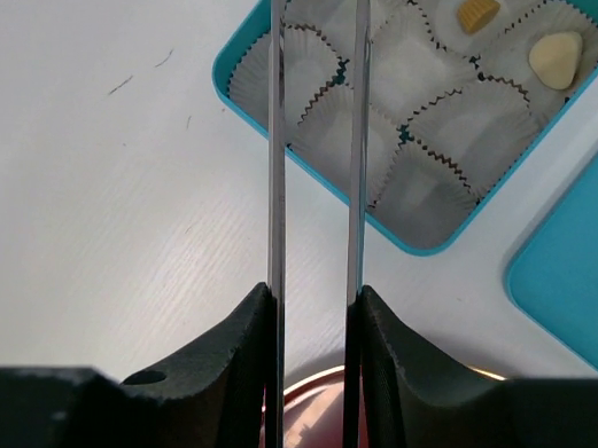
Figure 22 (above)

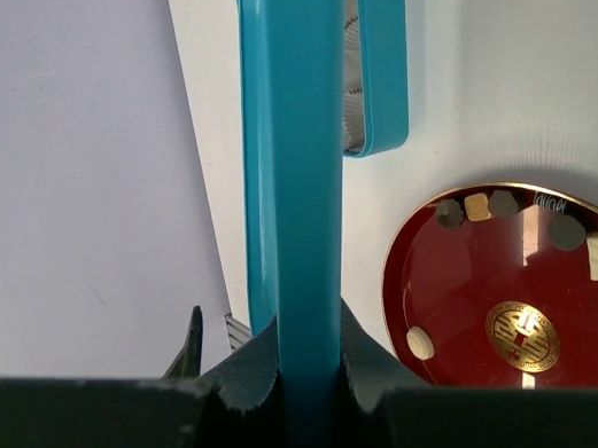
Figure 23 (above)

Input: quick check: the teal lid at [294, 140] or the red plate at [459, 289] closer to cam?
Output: the teal lid
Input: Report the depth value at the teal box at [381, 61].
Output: roughly 0.397 metres
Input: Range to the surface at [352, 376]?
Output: roughly 0.077 metres
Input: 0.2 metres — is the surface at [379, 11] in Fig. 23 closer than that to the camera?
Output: no
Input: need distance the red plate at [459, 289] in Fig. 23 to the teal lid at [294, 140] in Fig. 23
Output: roughly 0.410 metres
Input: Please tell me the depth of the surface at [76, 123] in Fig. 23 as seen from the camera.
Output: roughly 0.711 metres
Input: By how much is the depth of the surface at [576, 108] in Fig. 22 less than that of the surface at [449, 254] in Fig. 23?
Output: 0.145 metres
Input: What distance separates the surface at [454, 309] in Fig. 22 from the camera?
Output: roughly 0.302 metres
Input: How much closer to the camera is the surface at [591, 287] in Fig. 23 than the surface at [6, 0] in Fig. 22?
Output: 0.052 metres
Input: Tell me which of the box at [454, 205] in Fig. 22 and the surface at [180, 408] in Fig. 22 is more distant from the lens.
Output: the box at [454, 205] in Fig. 22
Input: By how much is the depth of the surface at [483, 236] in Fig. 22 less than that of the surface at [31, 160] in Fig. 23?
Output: 0.382 metres
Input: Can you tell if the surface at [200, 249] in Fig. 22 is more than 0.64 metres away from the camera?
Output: no
